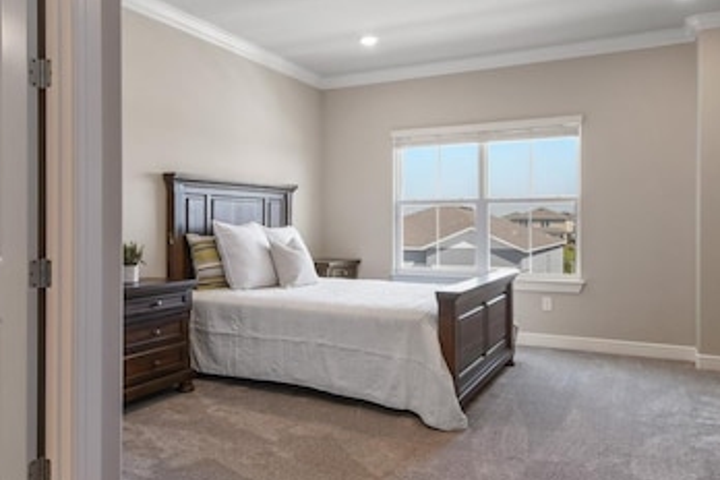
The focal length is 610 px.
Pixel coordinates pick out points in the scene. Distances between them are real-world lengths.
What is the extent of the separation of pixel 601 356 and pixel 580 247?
933 millimetres

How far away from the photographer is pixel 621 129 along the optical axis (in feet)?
17.1

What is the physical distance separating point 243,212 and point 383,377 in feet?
7.20

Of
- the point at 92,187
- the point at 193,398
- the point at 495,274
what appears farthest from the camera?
the point at 495,274

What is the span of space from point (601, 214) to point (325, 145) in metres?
2.82

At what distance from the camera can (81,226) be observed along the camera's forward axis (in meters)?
1.77

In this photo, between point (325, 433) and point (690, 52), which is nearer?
point (325, 433)

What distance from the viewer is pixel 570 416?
142 inches

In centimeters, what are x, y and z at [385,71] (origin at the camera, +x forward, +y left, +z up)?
(611, -26, 172)

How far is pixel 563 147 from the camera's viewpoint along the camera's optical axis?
5.50 m

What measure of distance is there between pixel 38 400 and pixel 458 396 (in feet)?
7.38

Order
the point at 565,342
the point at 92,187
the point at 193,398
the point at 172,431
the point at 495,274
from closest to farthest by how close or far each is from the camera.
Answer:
the point at 92,187
the point at 172,431
the point at 193,398
the point at 495,274
the point at 565,342

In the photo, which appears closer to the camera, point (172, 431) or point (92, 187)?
point (92, 187)

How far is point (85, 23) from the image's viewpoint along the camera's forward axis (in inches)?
69.4

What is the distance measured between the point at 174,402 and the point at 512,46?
4026 millimetres

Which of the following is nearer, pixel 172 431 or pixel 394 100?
pixel 172 431

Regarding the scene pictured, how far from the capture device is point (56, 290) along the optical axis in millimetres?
1782

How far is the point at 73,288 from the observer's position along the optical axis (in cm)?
177

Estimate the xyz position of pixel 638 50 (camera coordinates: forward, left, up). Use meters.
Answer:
(5.14, -2.32, 1.60)

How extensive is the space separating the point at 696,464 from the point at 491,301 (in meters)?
1.57

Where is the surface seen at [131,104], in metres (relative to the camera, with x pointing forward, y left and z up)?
(4.11, 1.59, 0.95)

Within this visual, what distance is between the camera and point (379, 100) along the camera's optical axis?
6219 millimetres

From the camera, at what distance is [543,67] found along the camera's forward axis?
5.48m
